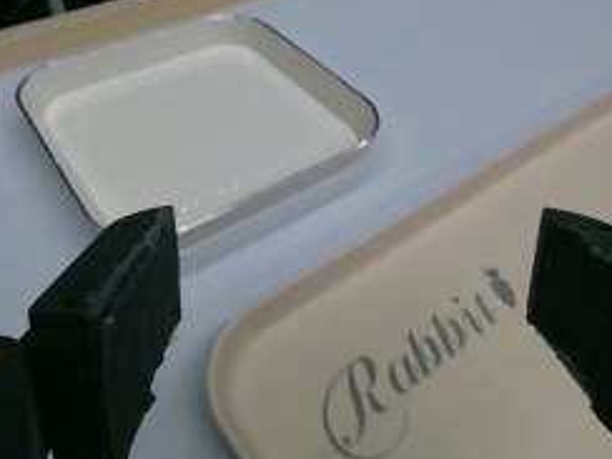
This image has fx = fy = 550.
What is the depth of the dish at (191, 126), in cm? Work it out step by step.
Physical size ≈ 15.6 cm
Edge pixels: (65, 181), (312, 58)
Size in pixels = √((312 - 65)² + (181 - 58)²) = 276 px
Depth = focal length · physical size / size in pixels = 550 · 15.6 / 276 = 31.1 cm
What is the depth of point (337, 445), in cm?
18.8
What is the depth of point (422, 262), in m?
0.244
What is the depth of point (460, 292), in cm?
23.3
